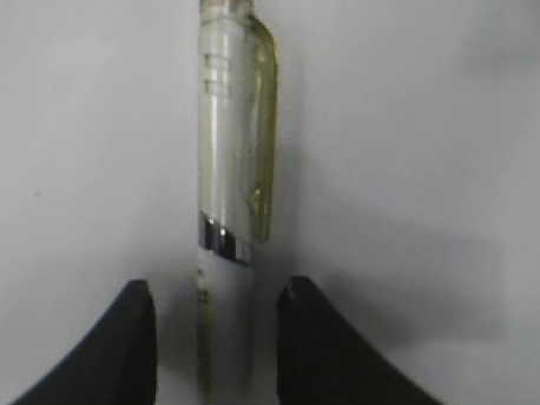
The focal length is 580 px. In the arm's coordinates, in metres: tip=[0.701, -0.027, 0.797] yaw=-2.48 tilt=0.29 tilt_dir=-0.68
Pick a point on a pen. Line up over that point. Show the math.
Pen: pixel (236, 46)
Where the gripper would land: (213, 295)
Offset right in the picture: about 0.004 m
Offset up in the picture: about 0.051 m
Picture right, in the arm's axes = (cos(yaw), sin(yaw)) = (cos(-2.48), sin(-2.48)) = (-0.789, -0.614)
Picture up, in the arm's axes = (-sin(yaw), cos(yaw)) = (0.614, -0.789)
Move = offset right * picture right + offset up * picture up = 0.004 * (-0.789, -0.614) + 0.051 * (0.614, -0.789) = (0.028, -0.043) m
New position = tip + move = (0.701, -0.027) + (0.028, -0.043) = (0.729, -0.070) m
Distance to move = sqrt(0.028^2 + (-0.043)^2) = 0.051 m
Lined up before the move (within 0.02 m)? 0.051 >= 0.02, so no
